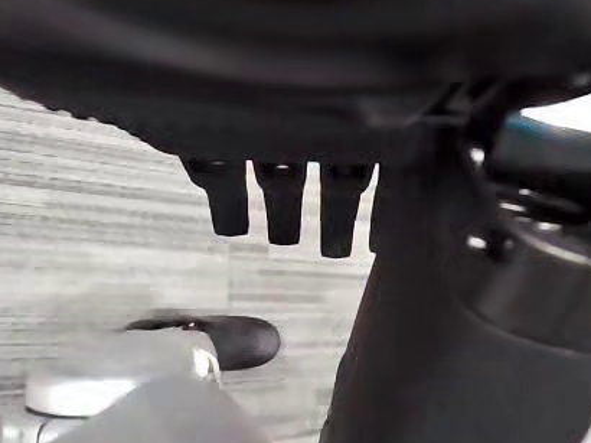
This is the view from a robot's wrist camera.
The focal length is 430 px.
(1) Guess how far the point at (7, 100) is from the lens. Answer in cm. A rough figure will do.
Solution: Roughly 57 cm
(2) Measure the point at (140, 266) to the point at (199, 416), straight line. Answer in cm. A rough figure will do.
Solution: Roughly 43 cm
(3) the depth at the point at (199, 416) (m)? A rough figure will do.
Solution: Roughly 0.19 m
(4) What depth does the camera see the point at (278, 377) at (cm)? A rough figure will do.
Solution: Roughly 63 cm
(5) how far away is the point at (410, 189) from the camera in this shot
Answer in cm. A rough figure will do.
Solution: Roughly 6 cm
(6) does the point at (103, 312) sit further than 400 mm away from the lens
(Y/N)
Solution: Y
